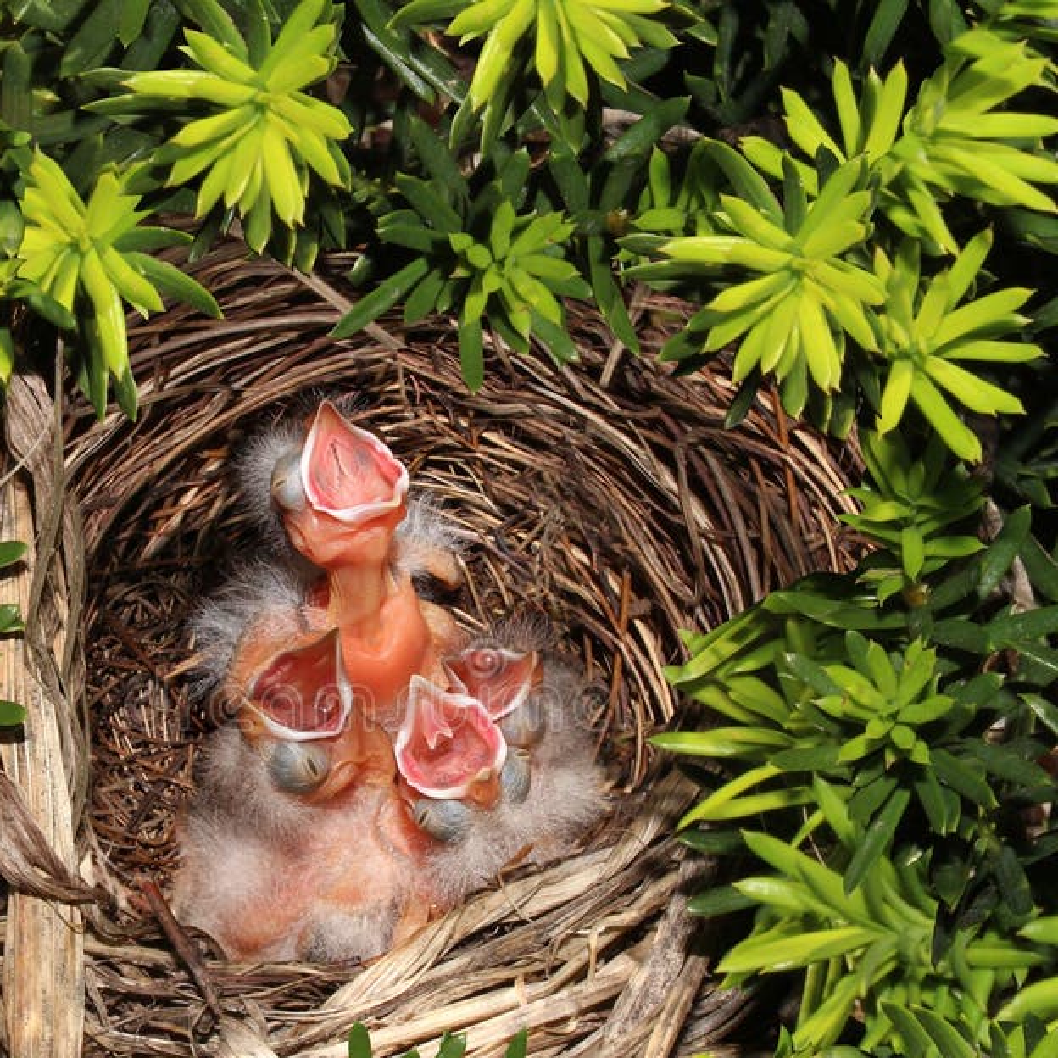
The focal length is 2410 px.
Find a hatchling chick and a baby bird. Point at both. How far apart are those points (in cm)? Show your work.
Hatchling chick: at (534, 740), depth ≈ 35.1 cm
Baby bird: at (294, 812), depth ≈ 34.9 cm
Gap across the image ≈ 3.7 cm
Depth gap = 35.1 − 34.9 = 0.2 cm
Total distance = √(gap across the image² + depth gap²) = √(3.7² + 0.2²) = 3.7 cm
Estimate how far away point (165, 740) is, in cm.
36.8
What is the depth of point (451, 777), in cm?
33.9
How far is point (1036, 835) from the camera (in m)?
0.241
